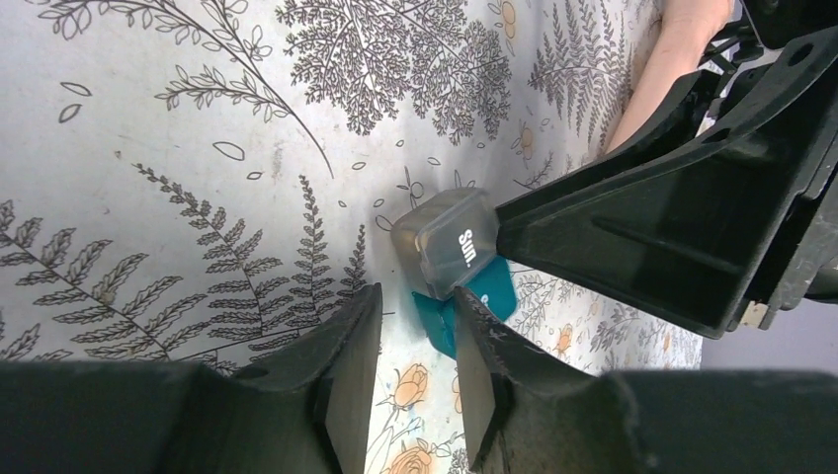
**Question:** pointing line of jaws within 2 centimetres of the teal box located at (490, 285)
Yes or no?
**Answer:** No.

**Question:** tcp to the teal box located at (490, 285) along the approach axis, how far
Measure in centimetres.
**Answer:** Estimated 1.0 centimetres.

